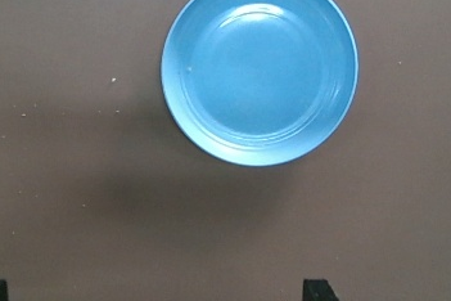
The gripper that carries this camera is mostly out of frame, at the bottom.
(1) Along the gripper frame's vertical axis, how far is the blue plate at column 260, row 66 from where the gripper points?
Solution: Move 6.6 centimetres up.
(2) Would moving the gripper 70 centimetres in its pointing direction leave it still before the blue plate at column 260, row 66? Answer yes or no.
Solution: no
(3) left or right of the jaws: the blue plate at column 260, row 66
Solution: Should be right.
